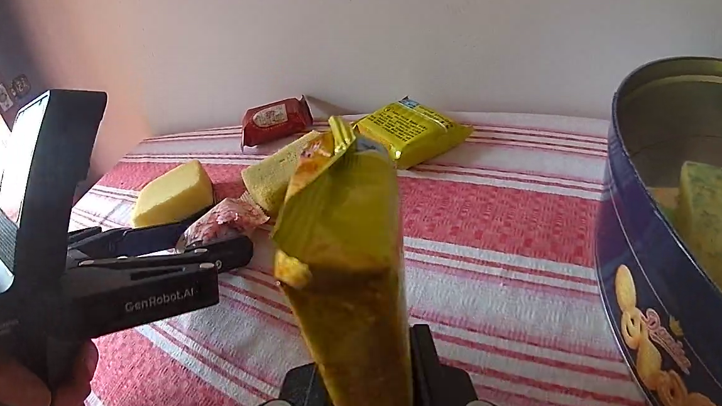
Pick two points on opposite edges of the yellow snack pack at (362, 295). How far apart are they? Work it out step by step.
Real span ≈ 1.9 cm
Endpoints: (289, 301), (403, 293)
Apparent span = √((403 - 289)² + (301 - 293)²) = 114 px
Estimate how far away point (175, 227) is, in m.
0.253
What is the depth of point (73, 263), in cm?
13.7
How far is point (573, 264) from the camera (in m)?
0.171
